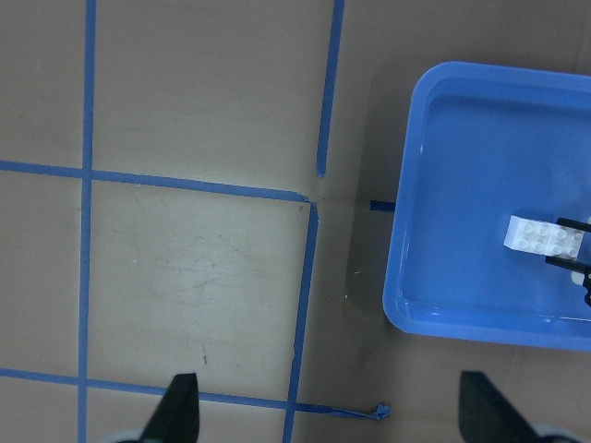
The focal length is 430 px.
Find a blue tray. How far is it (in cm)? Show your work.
Location: (497, 148)
Opposite edges: (485, 340), (513, 68)
Size in the image = sqrt((513 - 485)^2 + (340 - 68)^2) = 273 px
True size: about 26.6 cm
Distance = focal length * true size / size in the image = 430 * 26.6 / 273 = 41.9 cm
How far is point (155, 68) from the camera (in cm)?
42.8
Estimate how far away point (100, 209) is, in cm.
45.4
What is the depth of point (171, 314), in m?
0.474
